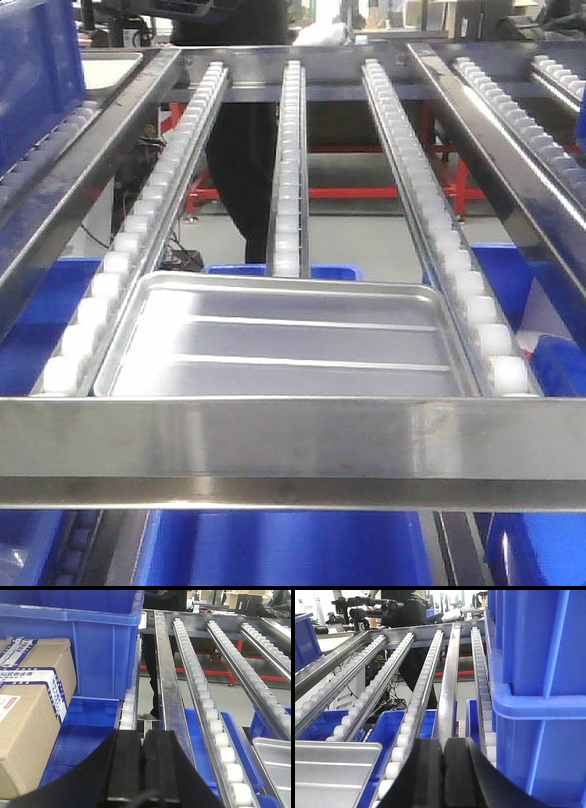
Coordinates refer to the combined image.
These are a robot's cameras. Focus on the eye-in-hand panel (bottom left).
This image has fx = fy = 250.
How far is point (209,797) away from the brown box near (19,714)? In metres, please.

I get 0.250 metres.

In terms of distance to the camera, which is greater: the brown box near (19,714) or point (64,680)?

Probably point (64,680).

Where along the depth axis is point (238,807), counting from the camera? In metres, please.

Close to 0.327 metres.

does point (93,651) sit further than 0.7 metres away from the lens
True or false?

False.

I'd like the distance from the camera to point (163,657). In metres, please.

0.670 metres or so.

